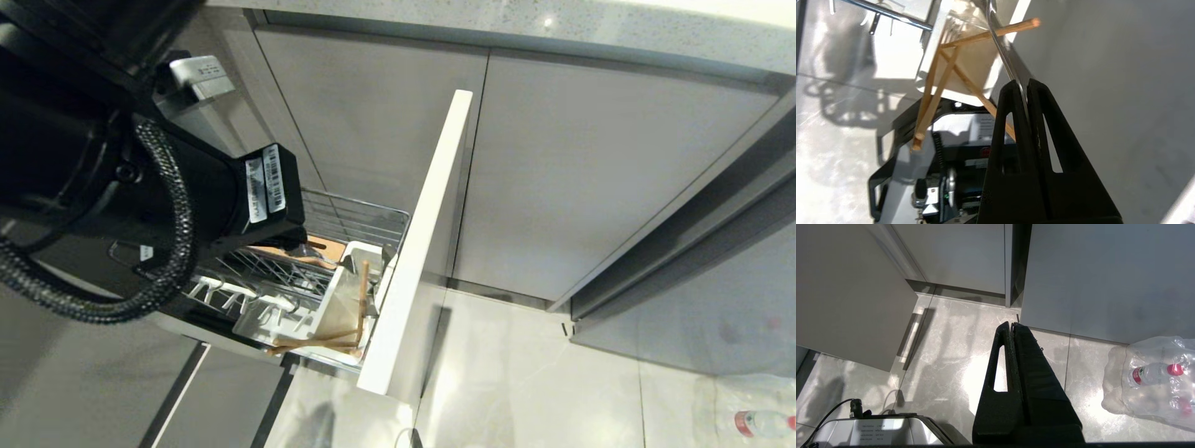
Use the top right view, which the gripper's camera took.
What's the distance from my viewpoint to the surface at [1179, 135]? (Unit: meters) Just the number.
0.147
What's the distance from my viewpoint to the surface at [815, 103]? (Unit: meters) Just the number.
0.810
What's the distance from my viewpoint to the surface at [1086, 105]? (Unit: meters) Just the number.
0.223
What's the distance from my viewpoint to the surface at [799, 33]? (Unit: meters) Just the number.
0.707
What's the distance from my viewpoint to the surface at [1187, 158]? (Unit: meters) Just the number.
0.141
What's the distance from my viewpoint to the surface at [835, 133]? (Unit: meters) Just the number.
0.866
